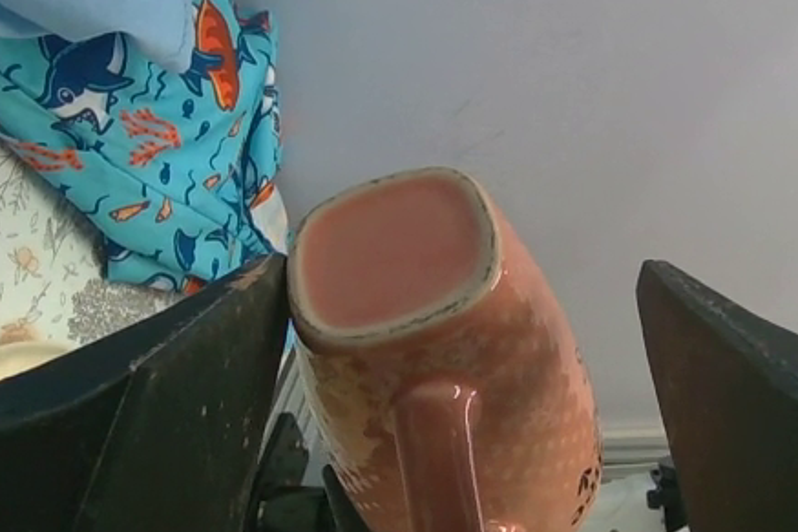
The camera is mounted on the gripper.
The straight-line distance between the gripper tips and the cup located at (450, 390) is 2.6 centimeters.
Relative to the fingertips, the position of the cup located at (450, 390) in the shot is lower.
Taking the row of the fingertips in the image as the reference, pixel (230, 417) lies below it.
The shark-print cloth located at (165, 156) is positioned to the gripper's left.
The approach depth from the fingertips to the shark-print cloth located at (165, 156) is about 22.1 centimeters.
